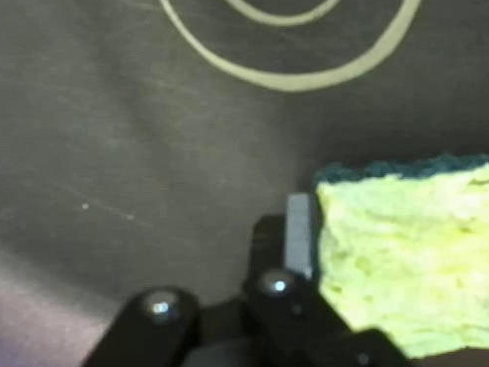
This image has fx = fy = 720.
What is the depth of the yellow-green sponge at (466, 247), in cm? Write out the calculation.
Physical size ≈ 4.4 cm
Opposite edges: (465, 158), (468, 348)
Size in pixels = √((468 - 465)² + (348 - 158)²) = 190 px
Distance = focal length · physical size / size in pixels = 720 · 4.4 / 190 = 16.7 cm
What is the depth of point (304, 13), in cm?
15.0
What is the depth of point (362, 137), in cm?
16.5
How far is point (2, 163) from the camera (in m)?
0.180
